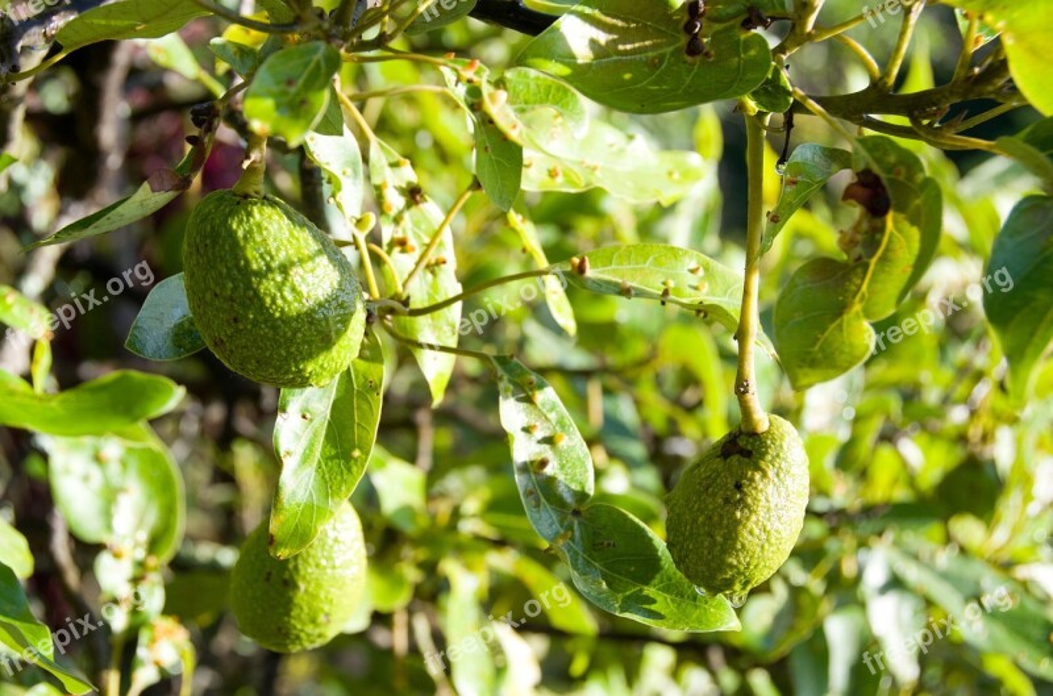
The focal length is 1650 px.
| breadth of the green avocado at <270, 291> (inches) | 2.3 |
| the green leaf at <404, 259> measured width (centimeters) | 3.1 |
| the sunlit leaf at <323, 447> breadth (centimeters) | 3.9 |
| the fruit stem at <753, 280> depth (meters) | 0.636 |
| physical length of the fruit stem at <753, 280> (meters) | 0.122 |
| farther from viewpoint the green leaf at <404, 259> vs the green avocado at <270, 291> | green leaf |
